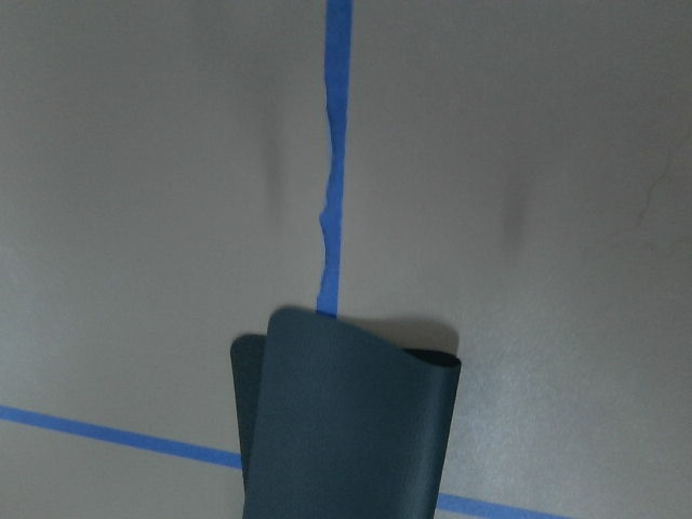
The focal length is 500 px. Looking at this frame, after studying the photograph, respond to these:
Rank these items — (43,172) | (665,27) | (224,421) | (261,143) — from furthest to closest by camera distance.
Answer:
(224,421) → (43,172) → (261,143) → (665,27)

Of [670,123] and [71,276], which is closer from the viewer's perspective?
[670,123]

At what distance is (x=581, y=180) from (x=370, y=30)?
8.9cm

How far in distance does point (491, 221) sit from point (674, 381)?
0.097m

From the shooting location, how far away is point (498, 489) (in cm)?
22.9

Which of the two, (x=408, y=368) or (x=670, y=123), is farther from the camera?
(x=408, y=368)

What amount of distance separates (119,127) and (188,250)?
5.7 cm

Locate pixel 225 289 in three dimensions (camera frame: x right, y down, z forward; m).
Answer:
(-0.053, 0.014, 0.219)

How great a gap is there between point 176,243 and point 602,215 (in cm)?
16.9

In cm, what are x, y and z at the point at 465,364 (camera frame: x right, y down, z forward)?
(5.0, 4.5, 20.9)

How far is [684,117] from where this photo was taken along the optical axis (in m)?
0.160

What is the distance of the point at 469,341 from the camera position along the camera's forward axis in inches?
8.05

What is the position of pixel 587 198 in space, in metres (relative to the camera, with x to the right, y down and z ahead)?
(0.085, -0.021, 0.176)

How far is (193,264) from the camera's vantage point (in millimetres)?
218

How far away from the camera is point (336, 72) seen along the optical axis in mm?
177

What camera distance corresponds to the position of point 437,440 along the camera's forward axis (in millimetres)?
209

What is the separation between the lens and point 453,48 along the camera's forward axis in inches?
6.57

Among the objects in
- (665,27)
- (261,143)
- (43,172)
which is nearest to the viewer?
(665,27)

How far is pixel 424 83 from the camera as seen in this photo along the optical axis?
0.567ft

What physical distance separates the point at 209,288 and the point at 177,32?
4.07 inches

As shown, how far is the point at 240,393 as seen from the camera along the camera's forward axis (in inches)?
9.25

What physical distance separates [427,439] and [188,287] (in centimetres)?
12.3

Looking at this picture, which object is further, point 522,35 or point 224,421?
point 224,421
